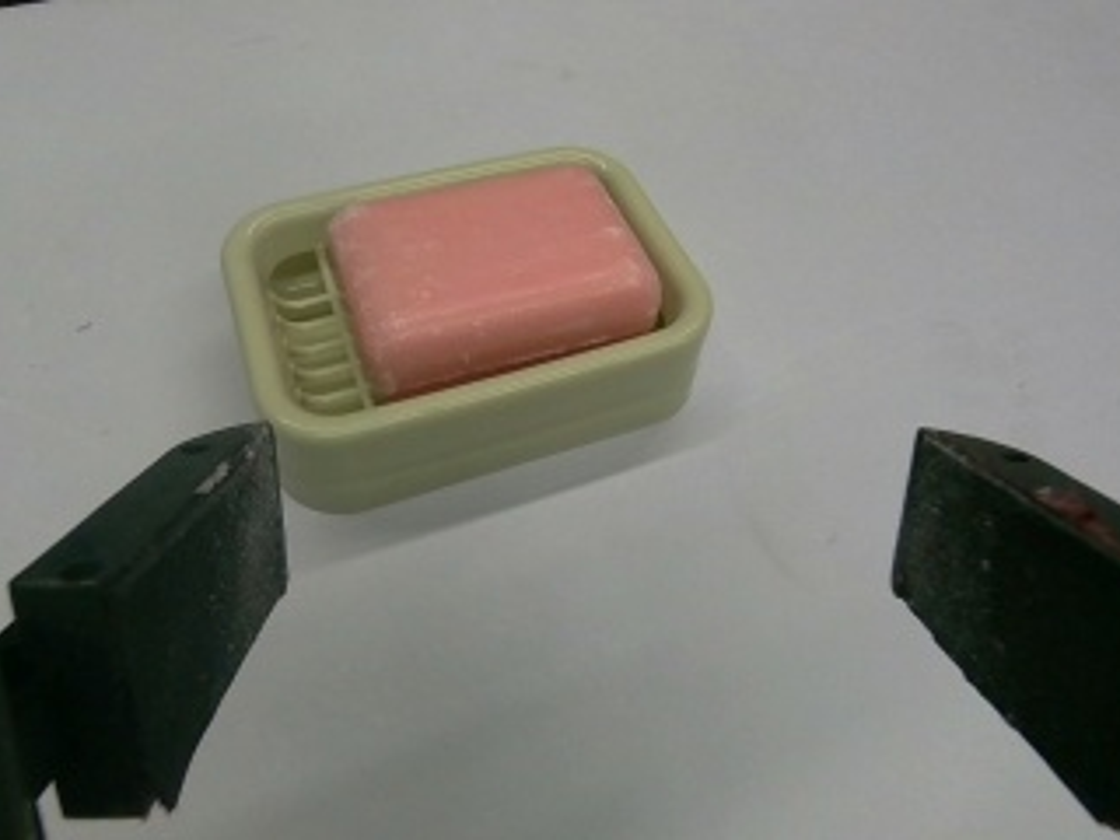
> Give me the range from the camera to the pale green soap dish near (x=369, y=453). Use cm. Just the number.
18.2
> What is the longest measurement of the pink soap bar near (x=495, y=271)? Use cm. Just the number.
7.5
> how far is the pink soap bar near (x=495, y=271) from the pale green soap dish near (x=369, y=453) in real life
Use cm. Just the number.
5.4
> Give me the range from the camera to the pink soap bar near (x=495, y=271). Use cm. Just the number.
18.8
